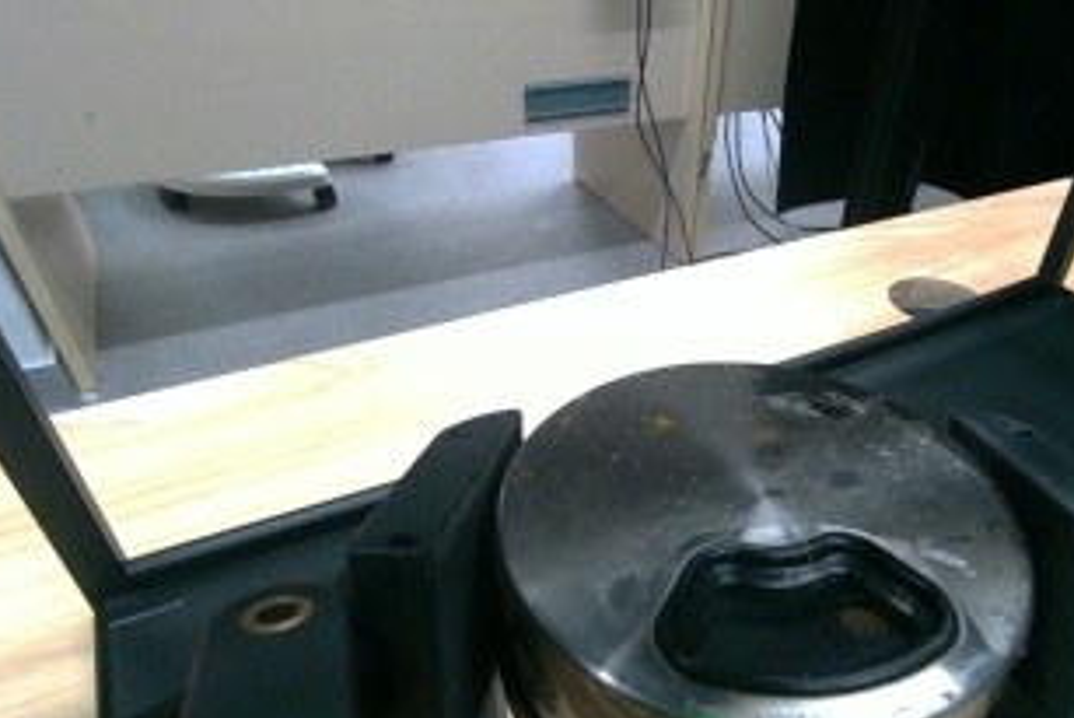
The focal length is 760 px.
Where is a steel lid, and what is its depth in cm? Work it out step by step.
Position in the image: (764, 562)
Edge pixels: (509, 597), (1030, 597)
Span in the image = 1030 - 509 = 521 px
Real span ≈ 4.9 cm
Distance from the camera = focal length × real span / span in the image = 760 × 4.9 / 521 = 7.1 cm
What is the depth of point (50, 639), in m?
0.19
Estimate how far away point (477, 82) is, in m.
1.40
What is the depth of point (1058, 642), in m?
0.08
